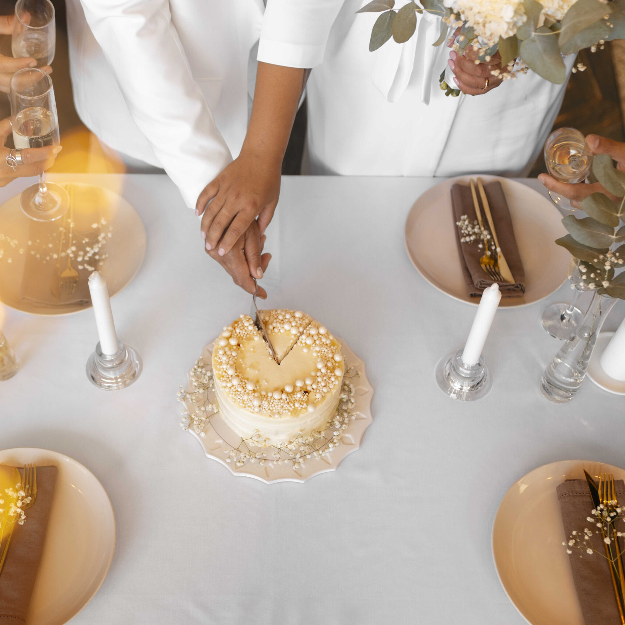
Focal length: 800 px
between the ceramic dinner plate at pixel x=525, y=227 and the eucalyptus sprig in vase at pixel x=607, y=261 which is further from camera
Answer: ceramic dinner plate
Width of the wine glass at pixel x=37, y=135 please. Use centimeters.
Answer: 6.5
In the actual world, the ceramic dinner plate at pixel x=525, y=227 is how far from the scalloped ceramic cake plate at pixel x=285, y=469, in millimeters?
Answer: 595
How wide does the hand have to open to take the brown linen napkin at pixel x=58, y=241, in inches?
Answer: 4.7
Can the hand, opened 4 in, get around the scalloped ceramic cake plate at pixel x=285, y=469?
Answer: no
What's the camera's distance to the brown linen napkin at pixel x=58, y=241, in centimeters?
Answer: 128.1
